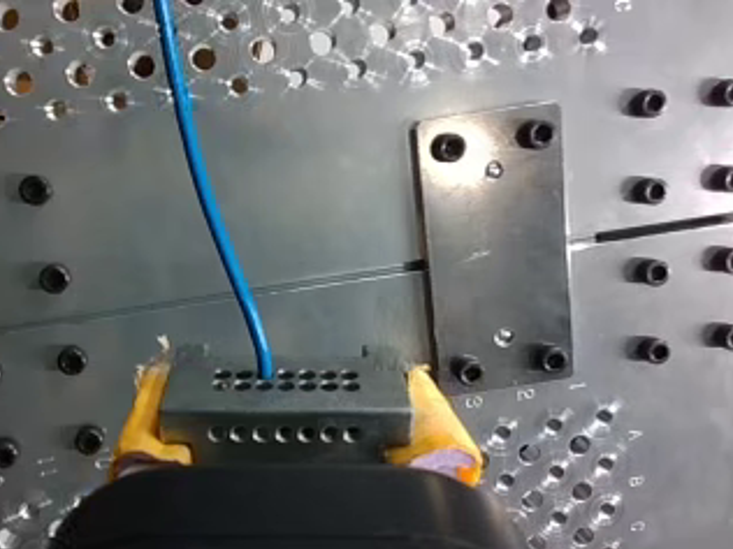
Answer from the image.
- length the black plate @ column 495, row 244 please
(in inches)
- It measures roughly 3.9 inches.
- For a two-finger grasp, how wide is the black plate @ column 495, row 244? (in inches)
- Roughly 2.0 inches.
